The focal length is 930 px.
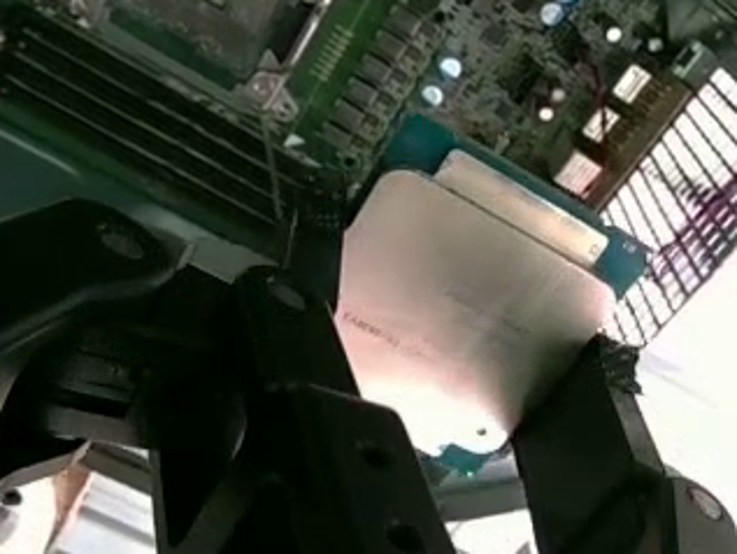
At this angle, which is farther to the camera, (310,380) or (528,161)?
(528,161)

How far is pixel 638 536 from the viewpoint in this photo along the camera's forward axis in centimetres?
11.3

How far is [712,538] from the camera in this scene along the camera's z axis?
108mm

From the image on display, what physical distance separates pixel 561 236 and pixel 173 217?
0.904 feet

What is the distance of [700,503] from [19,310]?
0.276 feet

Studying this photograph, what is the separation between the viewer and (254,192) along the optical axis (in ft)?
1.260

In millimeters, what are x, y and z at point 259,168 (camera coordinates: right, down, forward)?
(-44, -43, 379)

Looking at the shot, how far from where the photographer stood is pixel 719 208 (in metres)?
0.254

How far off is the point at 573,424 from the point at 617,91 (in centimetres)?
23.3

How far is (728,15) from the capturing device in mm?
287

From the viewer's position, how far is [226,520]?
9.0 cm

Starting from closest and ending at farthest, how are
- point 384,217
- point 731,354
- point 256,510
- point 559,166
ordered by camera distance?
point 256,510 → point 384,217 → point 559,166 → point 731,354

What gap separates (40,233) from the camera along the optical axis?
102 millimetres

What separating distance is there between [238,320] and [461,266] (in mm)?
49

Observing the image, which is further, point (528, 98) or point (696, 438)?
point (696, 438)

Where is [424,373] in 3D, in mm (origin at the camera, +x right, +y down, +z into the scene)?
(9, 16, 151)

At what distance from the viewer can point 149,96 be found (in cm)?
36.8

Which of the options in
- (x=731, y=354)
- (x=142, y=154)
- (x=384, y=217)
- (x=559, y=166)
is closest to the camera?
(x=384, y=217)

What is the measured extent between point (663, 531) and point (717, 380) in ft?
1.204

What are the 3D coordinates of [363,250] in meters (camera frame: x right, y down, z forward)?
(-0.001, -0.004, 0.142)

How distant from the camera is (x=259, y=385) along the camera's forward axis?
0.308ft

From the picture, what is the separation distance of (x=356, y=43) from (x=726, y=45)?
0.131m
